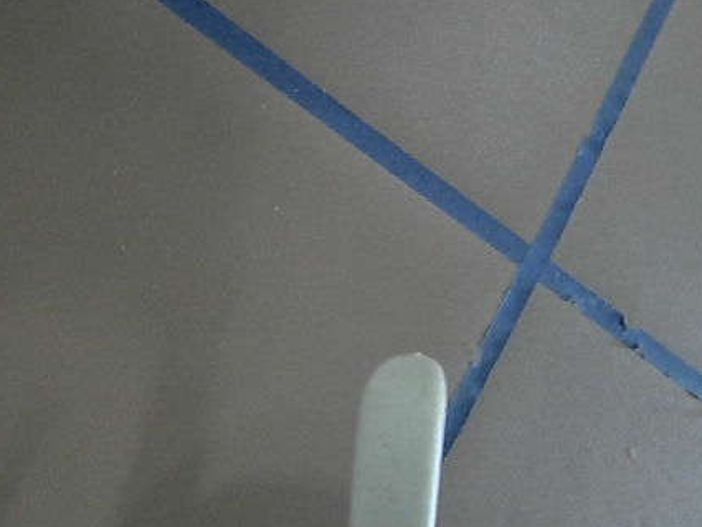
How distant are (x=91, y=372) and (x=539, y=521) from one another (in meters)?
0.179

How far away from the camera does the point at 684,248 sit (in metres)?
0.331

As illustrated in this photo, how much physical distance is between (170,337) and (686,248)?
0.220 meters

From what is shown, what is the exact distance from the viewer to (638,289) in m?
0.321

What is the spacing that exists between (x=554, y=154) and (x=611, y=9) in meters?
0.068

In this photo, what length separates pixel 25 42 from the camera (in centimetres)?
23.3

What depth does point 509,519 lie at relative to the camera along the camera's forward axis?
296 millimetres

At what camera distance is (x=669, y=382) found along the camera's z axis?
12.87 inches

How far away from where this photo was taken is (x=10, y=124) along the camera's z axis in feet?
0.758

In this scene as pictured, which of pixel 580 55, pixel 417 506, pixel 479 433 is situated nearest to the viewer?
pixel 417 506

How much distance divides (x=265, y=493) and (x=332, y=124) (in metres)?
0.129

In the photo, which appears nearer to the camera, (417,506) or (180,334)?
(417,506)

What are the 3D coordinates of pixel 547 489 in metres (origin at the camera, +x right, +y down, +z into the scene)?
(0.076, 0.088, 0.302)

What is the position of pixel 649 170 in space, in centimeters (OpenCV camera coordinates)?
(12.5, -3.9, 32.5)

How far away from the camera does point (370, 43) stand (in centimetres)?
27.7

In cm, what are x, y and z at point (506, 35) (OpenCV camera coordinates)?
(6.0, -8.8, 29.9)

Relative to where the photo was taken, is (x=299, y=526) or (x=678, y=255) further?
(x=678, y=255)

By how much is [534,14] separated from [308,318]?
0.151 m

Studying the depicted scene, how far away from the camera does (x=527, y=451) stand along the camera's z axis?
11.79 inches

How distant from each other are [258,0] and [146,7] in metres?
0.038

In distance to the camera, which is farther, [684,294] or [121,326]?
[684,294]

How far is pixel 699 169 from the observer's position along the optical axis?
33.5 cm

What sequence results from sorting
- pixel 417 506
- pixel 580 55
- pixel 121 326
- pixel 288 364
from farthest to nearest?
pixel 580 55, pixel 288 364, pixel 121 326, pixel 417 506
